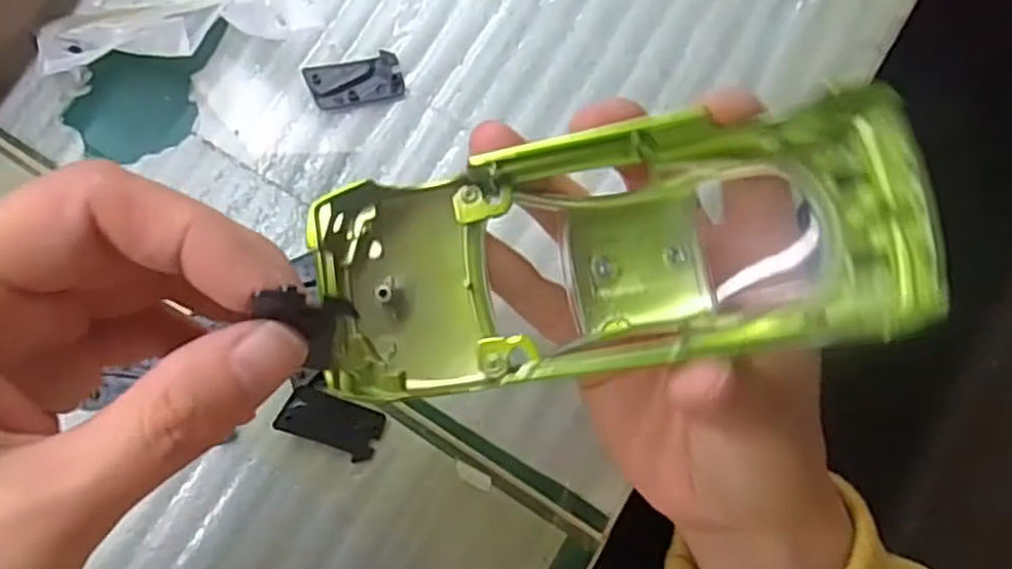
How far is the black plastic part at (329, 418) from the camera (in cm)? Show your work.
Endpoints: (286, 401), (379, 441)
Physical span ≈ 3.4 cm
Span in the image = √((379 − 286)² + (441 − 401)²) = 101 px
Focal length ≈ 730 px
Depth = focal length × physical span ÷ span in the image = 730 × 3.4 ÷ 101 = 24.6 cm
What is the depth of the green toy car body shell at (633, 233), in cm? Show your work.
Endpoints: (319, 298), (938, 208)
Physical span ≈ 14.9 cm
Span in the image = √((938 − 319)² + (298 − 208)²) = 626 px
Depth = focal length × physical span ÷ span in the image = 730 × 14.9 ÷ 626 = 17.4 cm
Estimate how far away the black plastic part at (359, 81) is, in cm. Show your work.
Endpoints: (309, 92), (401, 71)
Physical span ≈ 3.4 cm
Span in the image = √((401 − 309)² + (92 − 71)²) = 94 px
Depth = focal length × physical span ÷ span in the image = 730 × 3.4 ÷ 94 = 26.4 cm
